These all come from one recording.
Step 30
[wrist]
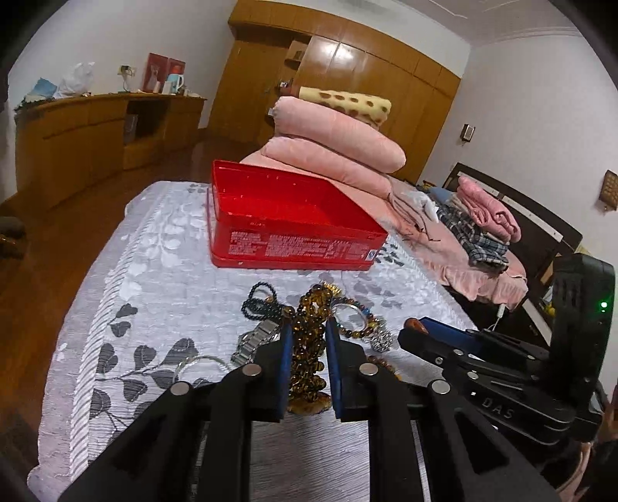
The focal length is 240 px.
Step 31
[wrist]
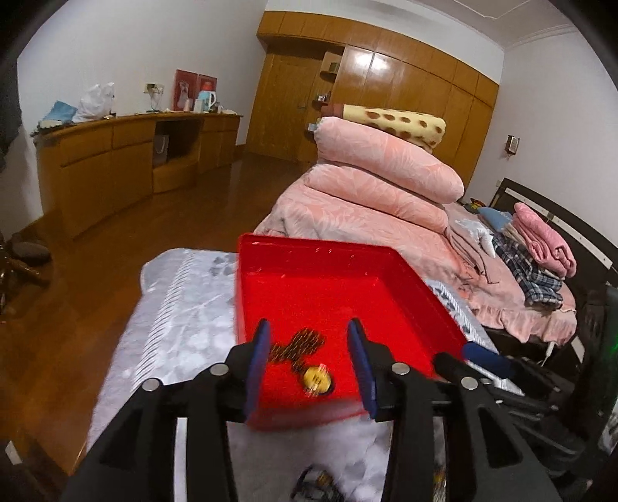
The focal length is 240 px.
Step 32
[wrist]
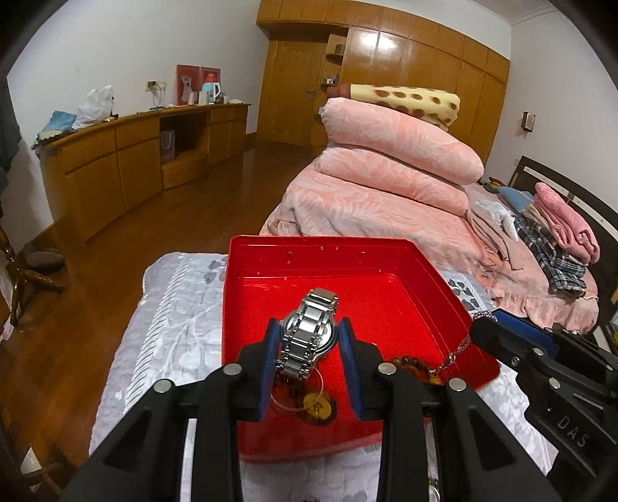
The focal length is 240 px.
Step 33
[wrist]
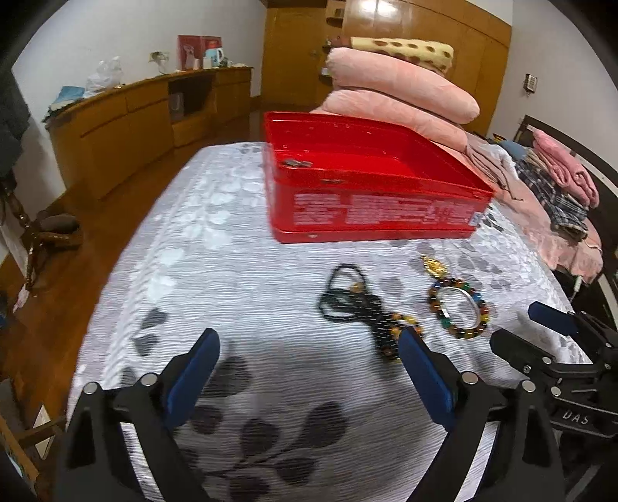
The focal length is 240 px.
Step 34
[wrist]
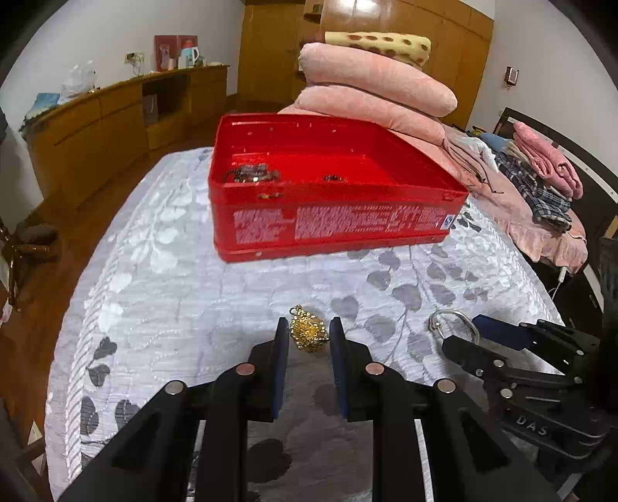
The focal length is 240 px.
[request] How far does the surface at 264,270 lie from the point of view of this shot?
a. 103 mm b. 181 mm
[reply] b
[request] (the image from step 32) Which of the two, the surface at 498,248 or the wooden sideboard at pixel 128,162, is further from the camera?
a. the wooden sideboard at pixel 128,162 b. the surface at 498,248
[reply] a
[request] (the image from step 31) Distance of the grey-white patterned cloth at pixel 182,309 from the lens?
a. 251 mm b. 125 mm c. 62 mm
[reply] a
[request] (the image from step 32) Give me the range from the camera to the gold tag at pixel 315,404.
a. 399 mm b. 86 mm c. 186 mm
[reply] c
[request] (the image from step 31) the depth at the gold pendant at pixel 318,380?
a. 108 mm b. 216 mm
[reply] b
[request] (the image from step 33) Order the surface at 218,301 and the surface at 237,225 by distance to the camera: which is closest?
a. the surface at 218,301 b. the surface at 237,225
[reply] a
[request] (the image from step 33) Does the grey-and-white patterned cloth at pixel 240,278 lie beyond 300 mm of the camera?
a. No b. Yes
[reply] a
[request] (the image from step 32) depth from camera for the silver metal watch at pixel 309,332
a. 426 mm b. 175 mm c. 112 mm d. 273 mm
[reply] c
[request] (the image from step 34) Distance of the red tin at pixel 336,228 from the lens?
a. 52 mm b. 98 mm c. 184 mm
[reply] c
